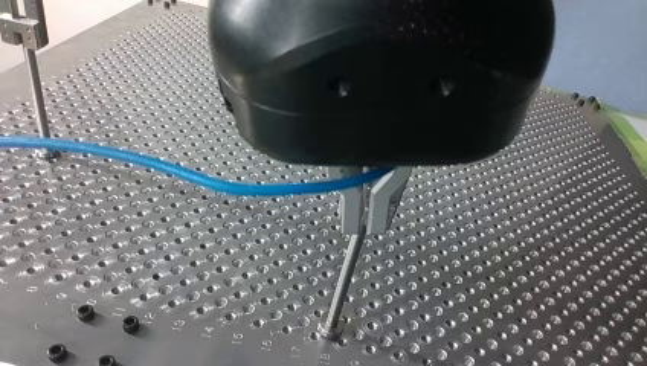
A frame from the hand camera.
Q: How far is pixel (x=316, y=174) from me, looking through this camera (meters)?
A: Roughly 0.481 m.
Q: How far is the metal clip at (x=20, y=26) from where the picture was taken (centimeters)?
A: Roughly 34.6 cm.
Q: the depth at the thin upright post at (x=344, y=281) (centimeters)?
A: Roughly 29.7 cm.
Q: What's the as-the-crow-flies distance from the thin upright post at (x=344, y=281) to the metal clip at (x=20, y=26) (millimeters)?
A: Roughly 306 mm.
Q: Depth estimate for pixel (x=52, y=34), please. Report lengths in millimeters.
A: Roughly 644 mm.
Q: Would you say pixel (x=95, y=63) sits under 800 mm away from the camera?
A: Yep.
